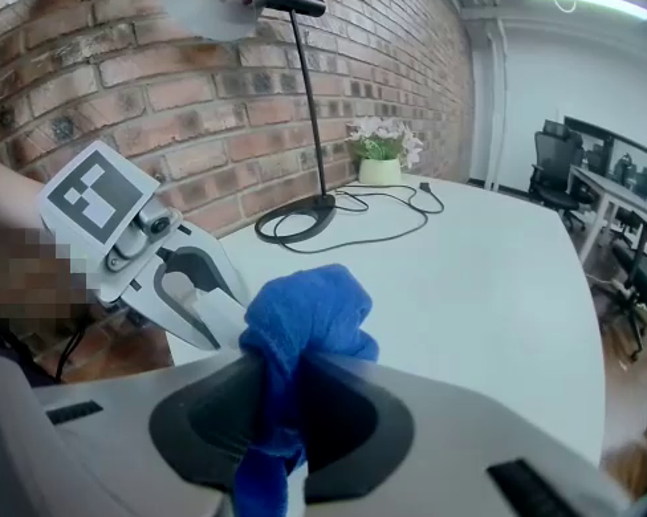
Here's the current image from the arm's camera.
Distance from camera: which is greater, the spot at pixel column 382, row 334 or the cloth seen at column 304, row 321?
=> The spot at pixel column 382, row 334, by depth.
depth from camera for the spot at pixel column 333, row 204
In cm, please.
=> Approximately 42.0 centimetres.
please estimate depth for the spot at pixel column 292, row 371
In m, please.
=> Maybe 0.099 metres.
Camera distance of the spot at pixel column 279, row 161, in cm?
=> Estimated at 41.2 centimetres.
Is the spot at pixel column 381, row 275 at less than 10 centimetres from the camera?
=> nope
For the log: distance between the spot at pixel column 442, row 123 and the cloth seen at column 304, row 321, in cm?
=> Just about 169.6 centimetres.
